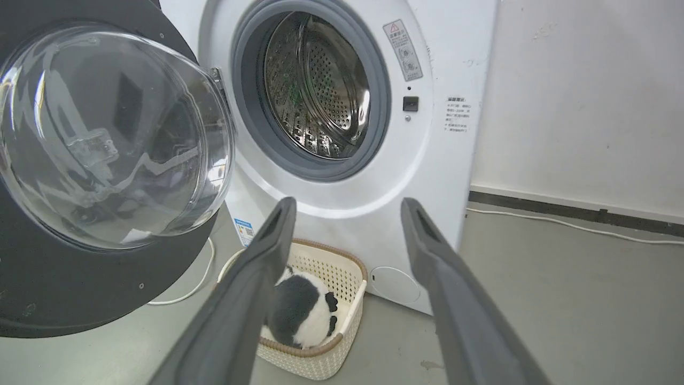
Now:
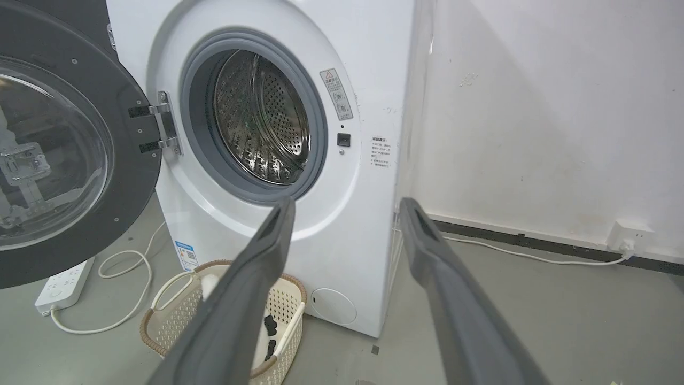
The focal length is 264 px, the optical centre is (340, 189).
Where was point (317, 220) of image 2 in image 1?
[377, 195]
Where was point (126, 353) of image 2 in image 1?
hidden
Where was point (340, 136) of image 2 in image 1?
[406, 99]
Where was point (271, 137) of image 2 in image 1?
[319, 112]
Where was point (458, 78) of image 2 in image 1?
[532, 28]
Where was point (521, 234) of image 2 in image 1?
[604, 210]
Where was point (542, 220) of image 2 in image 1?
[631, 193]
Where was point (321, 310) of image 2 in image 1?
[381, 288]
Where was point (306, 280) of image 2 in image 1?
[365, 258]
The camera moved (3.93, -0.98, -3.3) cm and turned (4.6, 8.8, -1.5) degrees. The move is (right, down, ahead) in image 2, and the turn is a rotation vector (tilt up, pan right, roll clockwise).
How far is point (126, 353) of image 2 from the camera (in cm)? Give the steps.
In image 1: hidden, so can't triangulate
Depth by eye: about 58.9 cm
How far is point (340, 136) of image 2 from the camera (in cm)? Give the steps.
In image 1: (406, 99)
Lens distortion: small
Without the rotation = (406, 99) rotated by (-4.6, -8.8, 1.5) degrees = (365, 125)
Shift in x = 365 - 340 = 25 px
Pixels from centre = 365 - 340 = 25 px
Depth = (focal length * move right - pixels from centre * move ahead) / shift = (264 * 3.93 - 25 * (-3.3)) / 25 = (1037.52 - (-82.5)) / 25 = 1120.02 / 25 = 44.8 cm
